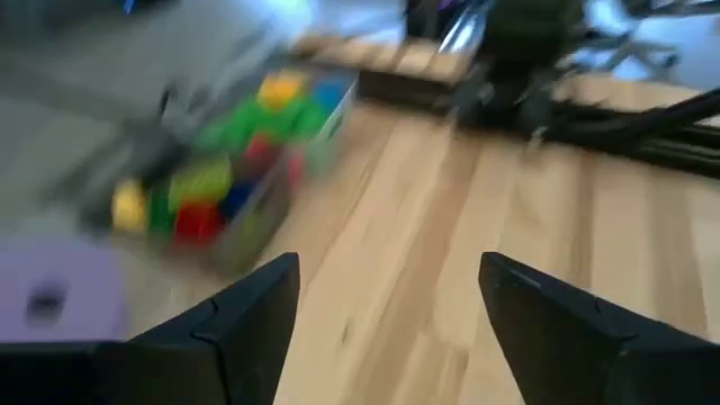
As far as I can tell, the point at (428, 317) is 12.7 inches from the camera.
Seen from the camera, the point at (359, 74) lies at a depth of 22.5 inches.
From where the picture was taken, the point at (261, 208) is about 13.8 inches away.
The point at (428, 317) and the point at (261, 208) are 7.3 inches apart.
The front-to-back separation from the point at (683, 335) back to the point at (131, 74) is 92.2 inches.
From where the picture was taken, the point at (87, 59) is about 102.1 inches away.
Straight-line distance, the point at (131, 74) to the point at (321, 205): 103.6 inches.
Between the point at (359, 74) and the point at (87, 59), the distance is 116.1 inches.
